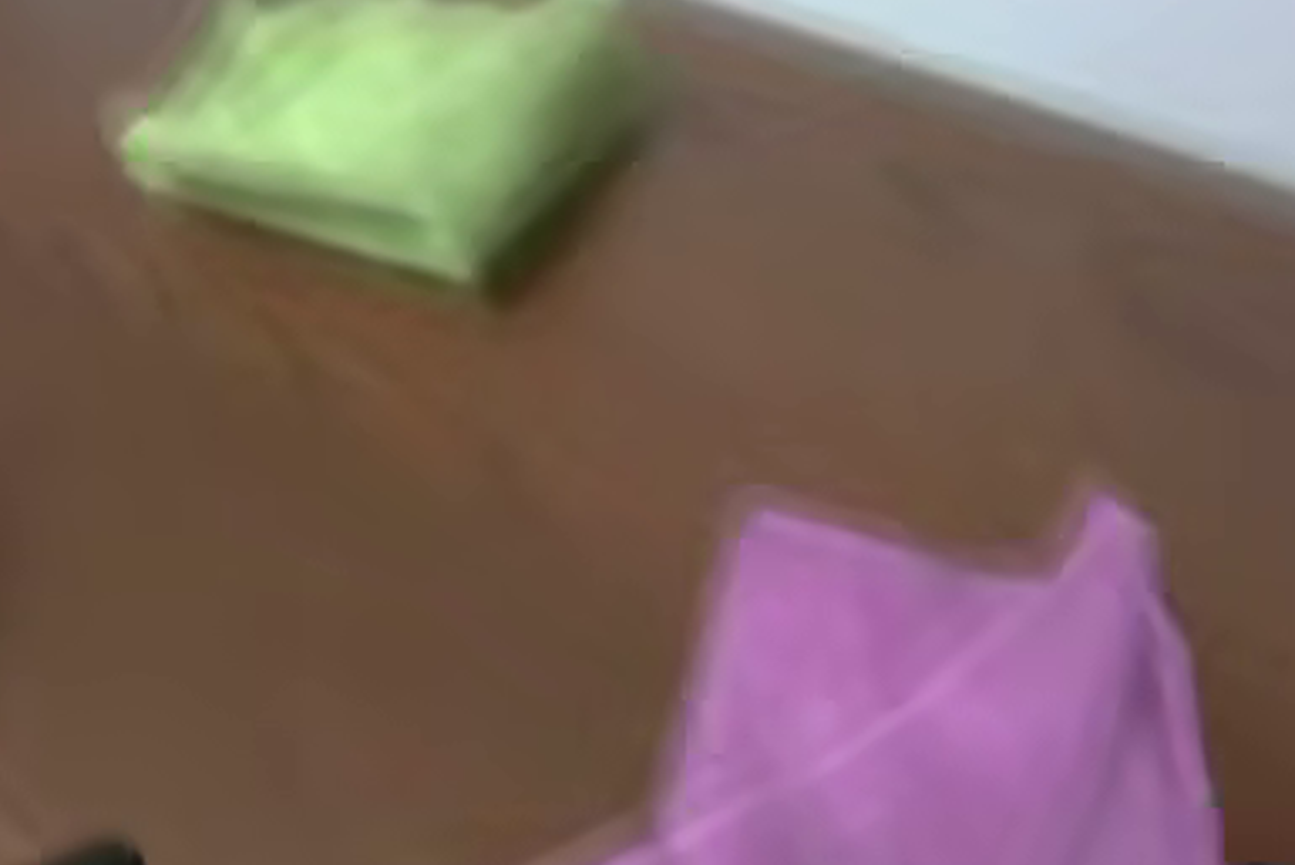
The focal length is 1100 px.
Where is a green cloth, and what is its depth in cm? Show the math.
Location: (385, 116)
Opposite edges: (122, 139), (627, 129)
Span in the image = √((627 − 122)² + (139 − 129)²) = 505 px
Actual span ≈ 21.2 cm
Depth = focal length × actual span ÷ span in the image = 1100 × 21.2 ÷ 505 = 46.2 cm
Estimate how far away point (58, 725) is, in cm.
29.7
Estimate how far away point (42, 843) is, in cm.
27.5
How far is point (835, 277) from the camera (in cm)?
44.7
